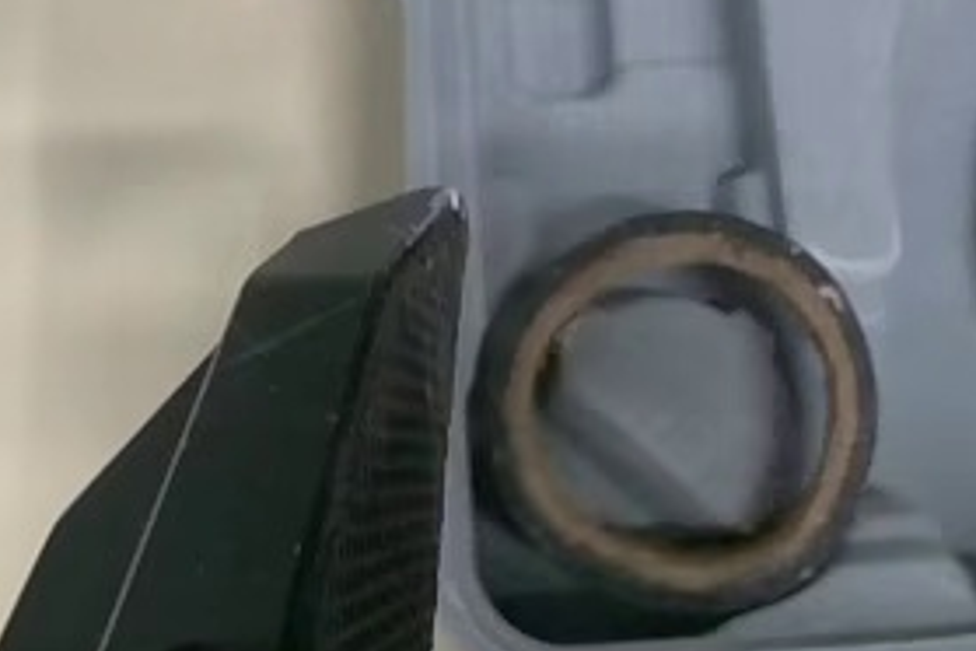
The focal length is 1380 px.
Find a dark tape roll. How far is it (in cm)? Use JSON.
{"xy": [662, 568], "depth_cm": 14.0}
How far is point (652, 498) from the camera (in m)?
0.148
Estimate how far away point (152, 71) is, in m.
0.168
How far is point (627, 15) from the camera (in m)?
0.173
